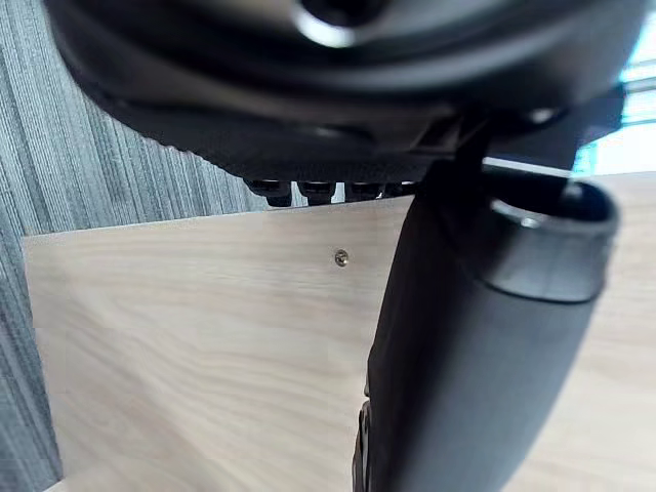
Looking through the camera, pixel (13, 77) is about 18 inches away.
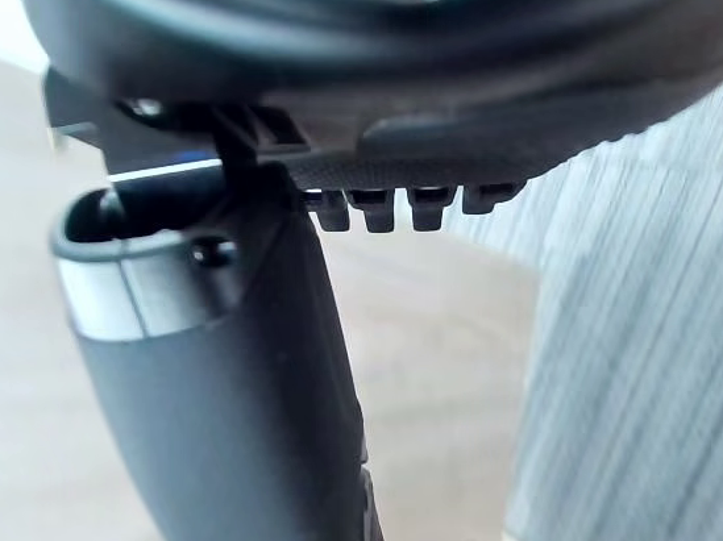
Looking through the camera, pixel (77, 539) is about 8 inches away.
